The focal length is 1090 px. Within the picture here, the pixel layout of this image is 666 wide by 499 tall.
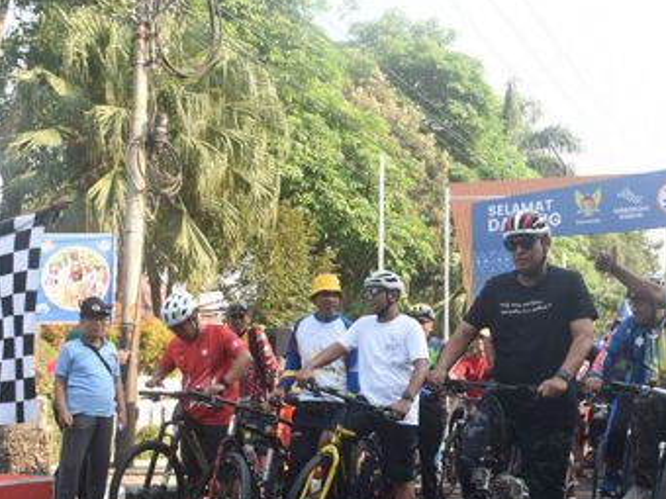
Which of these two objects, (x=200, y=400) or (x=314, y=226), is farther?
(x=314, y=226)

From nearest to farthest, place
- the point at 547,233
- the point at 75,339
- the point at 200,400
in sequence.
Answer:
the point at 547,233, the point at 200,400, the point at 75,339

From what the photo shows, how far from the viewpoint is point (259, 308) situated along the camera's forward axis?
20.5 metres

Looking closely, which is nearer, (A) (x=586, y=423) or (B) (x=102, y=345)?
(B) (x=102, y=345)

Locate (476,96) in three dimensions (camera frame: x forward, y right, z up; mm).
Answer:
(44228, 5860, 6197)

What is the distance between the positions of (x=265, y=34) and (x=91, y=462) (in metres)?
22.0

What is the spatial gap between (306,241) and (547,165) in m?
37.9

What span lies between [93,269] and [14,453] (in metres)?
3.71

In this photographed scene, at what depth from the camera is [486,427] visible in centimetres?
508

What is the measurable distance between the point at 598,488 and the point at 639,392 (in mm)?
4222

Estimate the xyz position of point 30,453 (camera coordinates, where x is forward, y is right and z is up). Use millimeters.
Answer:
(10649, -2926, -1978)

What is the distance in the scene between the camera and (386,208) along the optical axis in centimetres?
3163

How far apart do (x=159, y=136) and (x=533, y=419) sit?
8403 millimetres

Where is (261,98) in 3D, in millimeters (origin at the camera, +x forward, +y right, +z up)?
(21913, -1405, 2987)

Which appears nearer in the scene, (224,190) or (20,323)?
(20,323)

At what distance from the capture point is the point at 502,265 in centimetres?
2057

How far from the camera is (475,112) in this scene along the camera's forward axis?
142 feet

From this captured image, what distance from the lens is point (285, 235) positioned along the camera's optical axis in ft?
69.7

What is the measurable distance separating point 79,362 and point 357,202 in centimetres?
2199

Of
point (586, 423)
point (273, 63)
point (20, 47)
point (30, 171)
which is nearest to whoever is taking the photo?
point (586, 423)

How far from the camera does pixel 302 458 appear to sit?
7.49m

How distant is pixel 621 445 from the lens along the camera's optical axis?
27.0 ft

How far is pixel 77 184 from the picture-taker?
20826 mm
